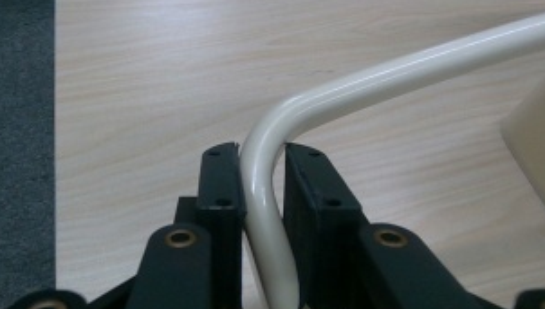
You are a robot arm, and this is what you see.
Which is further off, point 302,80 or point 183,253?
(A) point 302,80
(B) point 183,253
(A) point 302,80
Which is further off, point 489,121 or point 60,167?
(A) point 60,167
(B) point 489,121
(B) point 489,121
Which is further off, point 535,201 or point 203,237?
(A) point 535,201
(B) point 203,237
(A) point 535,201
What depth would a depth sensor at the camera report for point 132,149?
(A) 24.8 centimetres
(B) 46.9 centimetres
(A) 24.8 centimetres
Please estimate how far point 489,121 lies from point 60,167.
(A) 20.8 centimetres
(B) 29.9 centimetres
(B) 29.9 centimetres
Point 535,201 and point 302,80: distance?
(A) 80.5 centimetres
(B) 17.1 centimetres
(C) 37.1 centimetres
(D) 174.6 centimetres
(B) 17.1 centimetres
